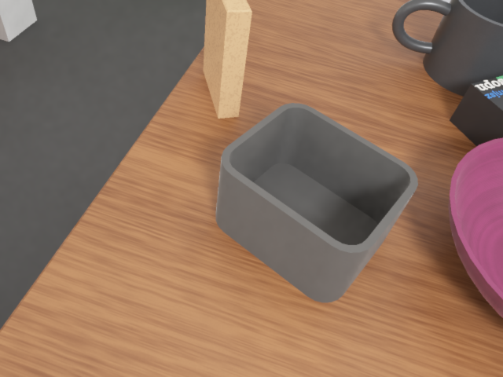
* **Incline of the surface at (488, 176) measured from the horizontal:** 51°
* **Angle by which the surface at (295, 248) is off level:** 90°
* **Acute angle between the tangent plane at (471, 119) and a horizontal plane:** 90°
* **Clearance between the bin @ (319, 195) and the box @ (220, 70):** 5.1 cm
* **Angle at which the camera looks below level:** 50°
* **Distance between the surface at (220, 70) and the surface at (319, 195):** 10.9 cm
